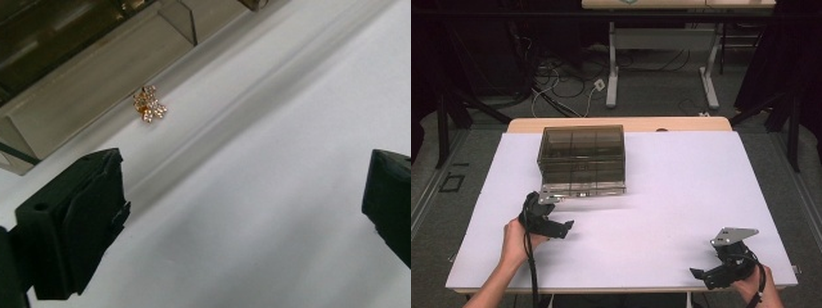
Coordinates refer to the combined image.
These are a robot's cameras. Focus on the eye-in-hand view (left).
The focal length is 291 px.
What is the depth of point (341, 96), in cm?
14.8
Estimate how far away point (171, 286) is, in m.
0.122
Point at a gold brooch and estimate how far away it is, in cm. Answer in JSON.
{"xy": [148, 106], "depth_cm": 15.2}
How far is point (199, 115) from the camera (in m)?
0.149
